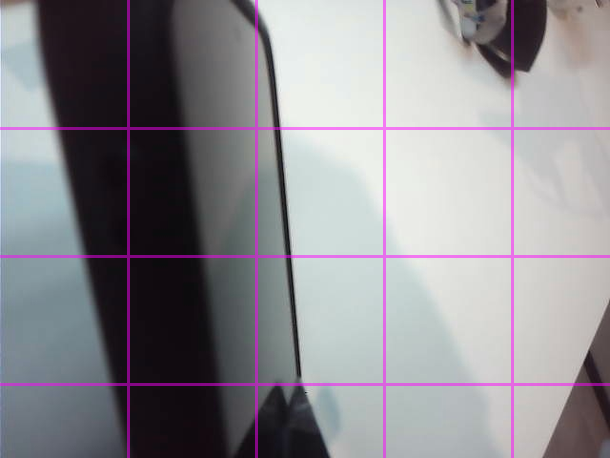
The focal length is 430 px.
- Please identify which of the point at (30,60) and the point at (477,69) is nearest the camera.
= point at (30,60)
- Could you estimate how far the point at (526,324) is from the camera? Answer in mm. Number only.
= 290
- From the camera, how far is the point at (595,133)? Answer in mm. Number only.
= 525
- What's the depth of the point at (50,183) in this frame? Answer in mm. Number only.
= 121
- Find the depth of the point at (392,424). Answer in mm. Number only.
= 188
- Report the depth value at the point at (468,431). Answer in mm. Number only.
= 221
